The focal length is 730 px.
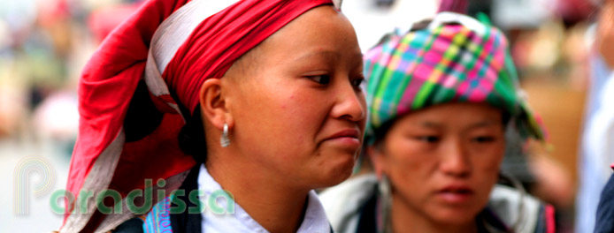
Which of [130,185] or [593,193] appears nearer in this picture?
[130,185]

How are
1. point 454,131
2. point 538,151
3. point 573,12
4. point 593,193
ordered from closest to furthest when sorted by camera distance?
point 454,131 → point 593,193 → point 538,151 → point 573,12

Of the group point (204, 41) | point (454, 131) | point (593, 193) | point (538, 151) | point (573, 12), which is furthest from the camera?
point (573, 12)

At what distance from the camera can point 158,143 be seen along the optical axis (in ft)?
6.91

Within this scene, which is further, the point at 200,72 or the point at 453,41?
the point at 453,41

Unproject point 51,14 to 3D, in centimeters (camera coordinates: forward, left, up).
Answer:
(1011, 353, 141)

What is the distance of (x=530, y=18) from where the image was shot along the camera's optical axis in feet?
24.2

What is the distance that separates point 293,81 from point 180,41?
35cm

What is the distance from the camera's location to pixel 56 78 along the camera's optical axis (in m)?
10.3

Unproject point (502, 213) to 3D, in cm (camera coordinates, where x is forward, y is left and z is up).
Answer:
(305, -82, -40)

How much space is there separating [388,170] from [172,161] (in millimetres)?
1074

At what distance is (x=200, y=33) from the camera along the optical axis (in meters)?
1.96

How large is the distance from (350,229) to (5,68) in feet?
29.6

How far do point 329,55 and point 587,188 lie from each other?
7.00 ft

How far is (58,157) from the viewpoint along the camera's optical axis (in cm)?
895

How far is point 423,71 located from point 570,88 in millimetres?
3799

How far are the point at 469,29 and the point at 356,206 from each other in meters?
0.89

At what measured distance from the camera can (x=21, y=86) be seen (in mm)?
10750

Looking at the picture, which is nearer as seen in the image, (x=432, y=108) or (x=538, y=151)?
(x=432, y=108)

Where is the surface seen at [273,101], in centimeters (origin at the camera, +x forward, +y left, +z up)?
(186, 8, 4)

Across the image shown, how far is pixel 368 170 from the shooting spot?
11.5 feet

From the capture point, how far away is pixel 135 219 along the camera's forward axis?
1.96m

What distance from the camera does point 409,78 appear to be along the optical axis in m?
2.75
